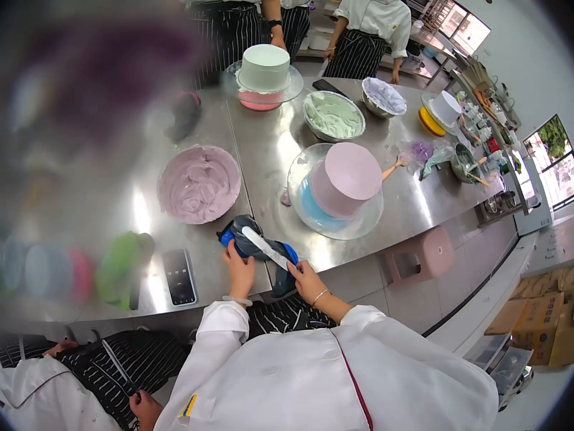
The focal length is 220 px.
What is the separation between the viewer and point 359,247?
667 mm

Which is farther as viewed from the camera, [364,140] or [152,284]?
[364,140]

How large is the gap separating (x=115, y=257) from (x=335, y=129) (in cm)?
87.9

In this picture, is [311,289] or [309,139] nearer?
[311,289]

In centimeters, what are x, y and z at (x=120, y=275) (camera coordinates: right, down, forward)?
(-48.3, 17.6, 49.0)

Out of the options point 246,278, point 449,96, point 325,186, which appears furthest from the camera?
point 449,96

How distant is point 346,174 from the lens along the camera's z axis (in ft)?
1.650

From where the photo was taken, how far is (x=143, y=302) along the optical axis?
1.597 feet

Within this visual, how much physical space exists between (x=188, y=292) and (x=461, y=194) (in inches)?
51.79

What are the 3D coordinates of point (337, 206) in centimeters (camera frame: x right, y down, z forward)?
(13.9, -2.4, 59.2)

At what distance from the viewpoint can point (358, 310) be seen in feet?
1.418

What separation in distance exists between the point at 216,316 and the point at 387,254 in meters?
1.309

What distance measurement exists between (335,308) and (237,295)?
0.760 feet

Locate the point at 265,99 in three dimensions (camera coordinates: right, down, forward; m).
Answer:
(-0.069, -0.390, 0.668)

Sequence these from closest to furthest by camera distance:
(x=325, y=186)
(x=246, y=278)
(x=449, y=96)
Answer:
1. (x=246, y=278)
2. (x=325, y=186)
3. (x=449, y=96)

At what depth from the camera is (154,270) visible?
0.518 metres

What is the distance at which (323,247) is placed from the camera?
0.646 m

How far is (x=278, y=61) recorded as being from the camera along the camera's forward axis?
590mm

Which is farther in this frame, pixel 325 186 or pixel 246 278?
pixel 325 186

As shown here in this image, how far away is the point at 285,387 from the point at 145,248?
544mm

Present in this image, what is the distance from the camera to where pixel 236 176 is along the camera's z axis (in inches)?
22.47

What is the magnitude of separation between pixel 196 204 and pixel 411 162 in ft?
2.783

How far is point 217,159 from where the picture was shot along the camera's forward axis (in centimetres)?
60.1
